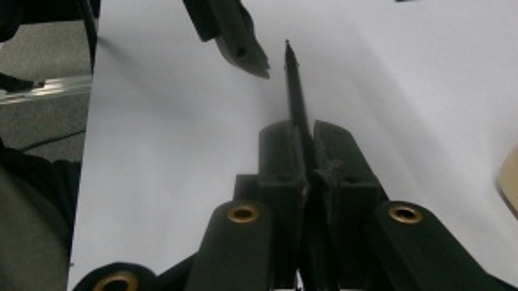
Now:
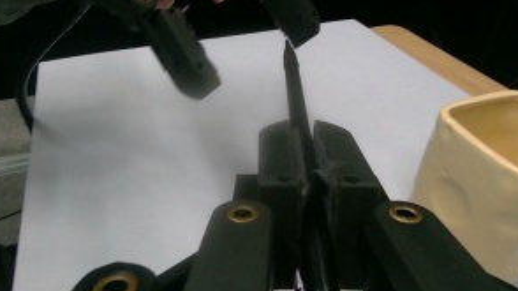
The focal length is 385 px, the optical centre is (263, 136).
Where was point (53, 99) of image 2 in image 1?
[114, 23]
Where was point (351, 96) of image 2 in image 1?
[441, 32]
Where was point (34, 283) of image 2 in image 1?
[96, 203]
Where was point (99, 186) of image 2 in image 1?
[160, 111]
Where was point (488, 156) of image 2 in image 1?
out of view
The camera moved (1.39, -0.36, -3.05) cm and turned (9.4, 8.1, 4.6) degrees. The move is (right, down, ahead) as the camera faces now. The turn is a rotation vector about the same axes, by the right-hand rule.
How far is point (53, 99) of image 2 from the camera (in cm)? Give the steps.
Same point in image 1: (114, 23)
Lens distortion: small
Corrected for the turn = (114, 23) rotated by (-9.4, -8.1, -4.6) degrees = (47, 99)
Disparity in x = 47 - 53 = -6 px, too small to triangulate
Estimated depth ≈ 45.6 cm
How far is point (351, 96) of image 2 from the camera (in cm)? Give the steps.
Same point in image 1: (441, 32)
Lens distortion: small
Corrected for the turn = (441, 32) rotated by (-9.4, -8.1, -4.6) degrees = (369, 90)
Disparity in x = 369 - 351 = 18 px
Pixels from centre = 369 - 263 = 106 px
Depth = (focal length * move right - pixels from centre * move ahead) / disparity = (385 * 1.39 - 106 * (-3.05)) / 18 = (535.15 - (-323.3)) / 18 = 858.45 / 18 = 47.7 cm
